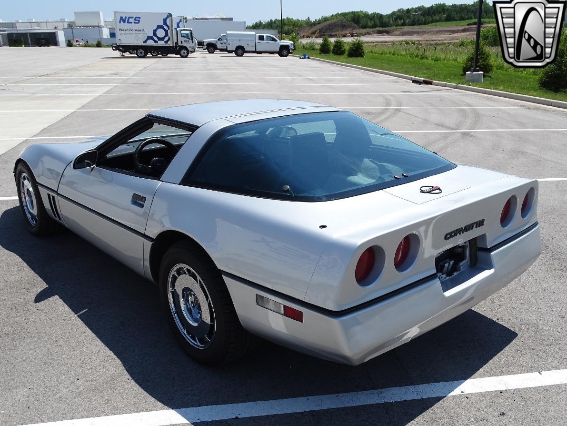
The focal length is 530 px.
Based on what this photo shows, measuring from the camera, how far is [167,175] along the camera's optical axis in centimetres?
334

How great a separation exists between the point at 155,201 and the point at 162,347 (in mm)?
938

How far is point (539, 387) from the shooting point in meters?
2.95

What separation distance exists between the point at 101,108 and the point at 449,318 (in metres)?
12.7

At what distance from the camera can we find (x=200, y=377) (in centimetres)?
307

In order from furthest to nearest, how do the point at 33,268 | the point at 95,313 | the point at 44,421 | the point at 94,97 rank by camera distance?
the point at 94,97
the point at 33,268
the point at 95,313
the point at 44,421

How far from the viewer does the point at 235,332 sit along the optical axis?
2898 millimetres

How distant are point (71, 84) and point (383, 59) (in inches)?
792

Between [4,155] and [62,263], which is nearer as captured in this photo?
[62,263]

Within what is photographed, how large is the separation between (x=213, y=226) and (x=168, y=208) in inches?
18.1

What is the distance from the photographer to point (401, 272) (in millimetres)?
2569

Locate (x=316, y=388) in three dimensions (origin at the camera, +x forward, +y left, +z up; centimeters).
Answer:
(298, -19, -99)

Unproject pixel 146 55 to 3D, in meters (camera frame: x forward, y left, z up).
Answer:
(46.38, 12.03, 13.84)

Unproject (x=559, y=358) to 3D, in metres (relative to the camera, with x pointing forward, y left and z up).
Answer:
(3.23, -1.68, -0.88)

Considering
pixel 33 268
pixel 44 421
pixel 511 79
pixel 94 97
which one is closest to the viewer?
pixel 44 421

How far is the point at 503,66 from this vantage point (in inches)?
962

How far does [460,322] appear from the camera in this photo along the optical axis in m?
3.66

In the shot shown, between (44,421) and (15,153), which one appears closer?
(44,421)

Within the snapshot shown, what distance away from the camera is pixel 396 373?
3104mm

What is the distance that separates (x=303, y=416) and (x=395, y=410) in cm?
49

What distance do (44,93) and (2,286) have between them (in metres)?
14.8

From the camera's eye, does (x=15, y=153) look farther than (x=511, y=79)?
No

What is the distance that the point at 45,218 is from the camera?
4.97 metres
